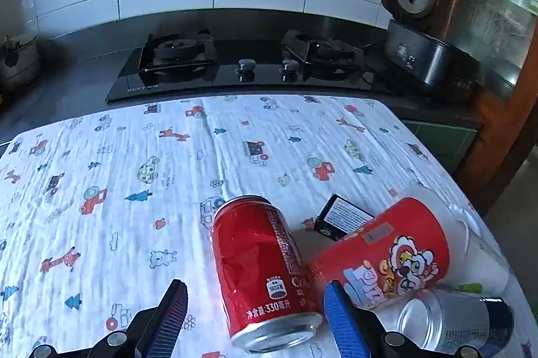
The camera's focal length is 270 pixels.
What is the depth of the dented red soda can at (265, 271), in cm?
18.3
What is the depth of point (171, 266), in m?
0.23
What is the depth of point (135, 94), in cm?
47.6
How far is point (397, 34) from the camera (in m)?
0.61
